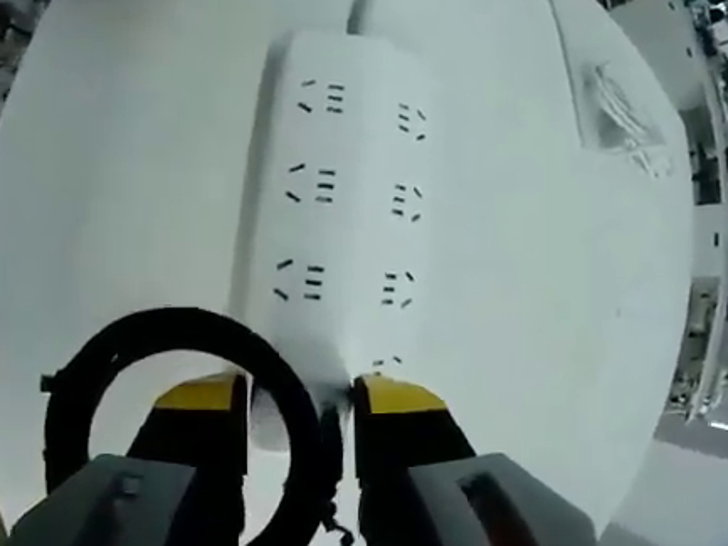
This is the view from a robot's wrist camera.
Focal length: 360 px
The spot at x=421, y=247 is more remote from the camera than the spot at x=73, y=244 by 60 mm.
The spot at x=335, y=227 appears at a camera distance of 163 mm.
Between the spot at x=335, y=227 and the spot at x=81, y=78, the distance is 160 mm.
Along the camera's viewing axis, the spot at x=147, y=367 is 155 mm out.
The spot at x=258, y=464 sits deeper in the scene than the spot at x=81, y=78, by 65 mm.
